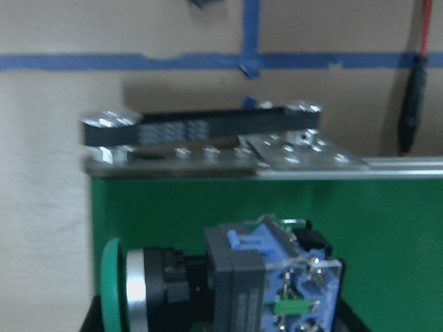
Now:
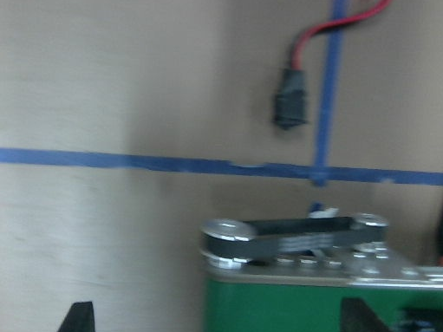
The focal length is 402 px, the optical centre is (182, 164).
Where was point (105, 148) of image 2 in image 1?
out of view
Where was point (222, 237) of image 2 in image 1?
[98, 124]
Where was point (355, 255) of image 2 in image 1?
[285, 148]
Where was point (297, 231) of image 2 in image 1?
[203, 117]
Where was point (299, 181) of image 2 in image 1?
[226, 73]
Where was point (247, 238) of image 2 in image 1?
[127, 124]
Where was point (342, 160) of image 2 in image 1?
[275, 44]
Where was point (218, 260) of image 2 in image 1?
[102, 155]
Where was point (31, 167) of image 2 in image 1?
out of view
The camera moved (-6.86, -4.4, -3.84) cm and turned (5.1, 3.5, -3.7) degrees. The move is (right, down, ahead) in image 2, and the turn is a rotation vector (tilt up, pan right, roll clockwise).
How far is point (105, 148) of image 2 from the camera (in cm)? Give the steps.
Match in image 1: out of view, so can't triangulate
Depth by eye ≈ 27.0 cm
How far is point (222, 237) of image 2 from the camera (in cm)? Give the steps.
Match in image 1: (98, 124)
Lens distortion: small
Without the rotation = (98, 124) rotated by (-5.1, -3.5, 3.7) degrees = (74, 153)
Shift in x = 74 - 222 = -148 px
Pixels from centre = 74 - 182 = -108 px
Depth = (focal length · move right - pixels from centre · move ahead) / shift = (402 · (-6.86) - (-108) · (-3.84)) / (-148) = (-2757.72 - 414.72) / (-148) = -3172.44 / (-148) = 21.4 cm
